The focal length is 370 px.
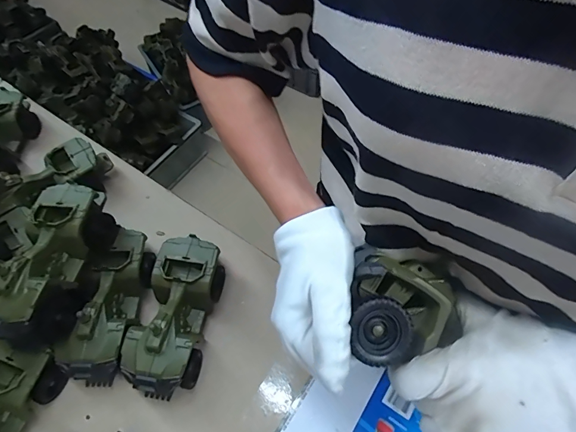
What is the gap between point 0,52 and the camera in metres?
1.32

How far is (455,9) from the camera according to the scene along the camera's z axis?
0.15 m

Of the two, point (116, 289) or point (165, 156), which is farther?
point (165, 156)

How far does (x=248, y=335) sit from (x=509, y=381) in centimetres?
33.8

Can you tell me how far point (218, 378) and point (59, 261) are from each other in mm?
237

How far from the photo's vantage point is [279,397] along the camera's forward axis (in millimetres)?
457

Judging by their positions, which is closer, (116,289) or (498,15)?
(498,15)

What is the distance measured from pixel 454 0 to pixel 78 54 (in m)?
1.63

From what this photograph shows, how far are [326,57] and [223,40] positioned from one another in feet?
0.36

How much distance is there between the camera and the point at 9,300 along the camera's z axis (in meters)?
0.39

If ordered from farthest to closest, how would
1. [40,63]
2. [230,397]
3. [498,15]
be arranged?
[40,63]
[230,397]
[498,15]

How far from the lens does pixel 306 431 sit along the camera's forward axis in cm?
43.5

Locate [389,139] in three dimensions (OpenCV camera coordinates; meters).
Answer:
(0.051, -0.039, 0.190)

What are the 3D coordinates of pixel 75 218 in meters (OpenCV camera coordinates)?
(-0.246, 0.003, 0.434)

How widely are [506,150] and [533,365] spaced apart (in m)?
0.14

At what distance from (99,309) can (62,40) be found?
1.40m

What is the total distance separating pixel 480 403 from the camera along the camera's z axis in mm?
217

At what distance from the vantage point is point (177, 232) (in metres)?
0.58

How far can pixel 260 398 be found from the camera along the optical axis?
0.46 m

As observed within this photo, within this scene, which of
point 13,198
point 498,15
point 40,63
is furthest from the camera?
point 40,63

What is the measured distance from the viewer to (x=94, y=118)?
4.238 feet

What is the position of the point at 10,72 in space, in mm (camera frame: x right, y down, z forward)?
(-973, -502, 1314)
